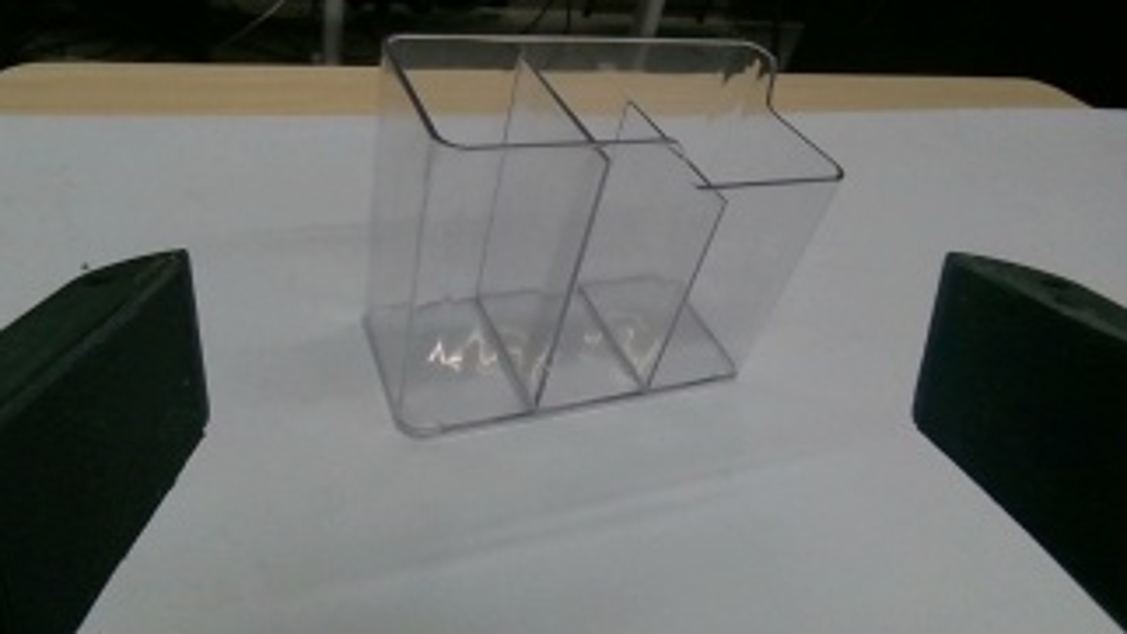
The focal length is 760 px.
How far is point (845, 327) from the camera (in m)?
0.309
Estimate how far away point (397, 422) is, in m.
0.233
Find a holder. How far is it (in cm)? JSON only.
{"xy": [600, 194], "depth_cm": 18.8}
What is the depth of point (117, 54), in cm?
164.6
